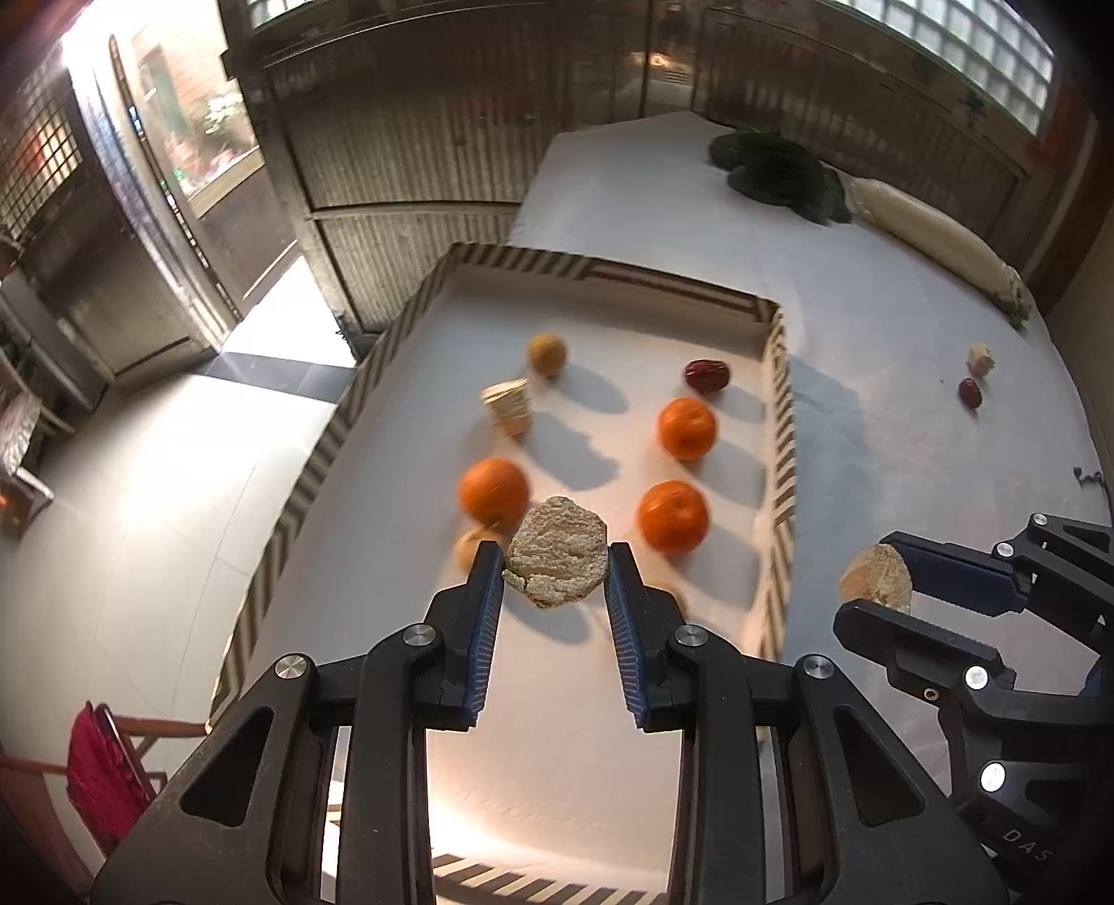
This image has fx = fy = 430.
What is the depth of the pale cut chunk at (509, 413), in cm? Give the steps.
Real span ≈ 2.8 cm
Edge pixels: (503, 383), (514, 436)
Apparent span = √((514 − 503)² + (436 − 383)²) = 54 px
Distance from the camera = focal length × real span ÷ apparent span = 430 × 2.8 ÷ 54 = 22.3 cm
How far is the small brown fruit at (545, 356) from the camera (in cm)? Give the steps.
Real span ≈ 2.5 cm
Edge pixels: (537, 375), (555, 335)
Apparent span = √((555 − 537)² + (375 − 335)²) = 44 px
Distance from the camera = focal length × real span ÷ apparent span = 430 × 2.5 ÷ 44 = 24.4 cm
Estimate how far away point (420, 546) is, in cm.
19.9
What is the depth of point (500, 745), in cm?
15.4
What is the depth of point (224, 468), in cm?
110.5
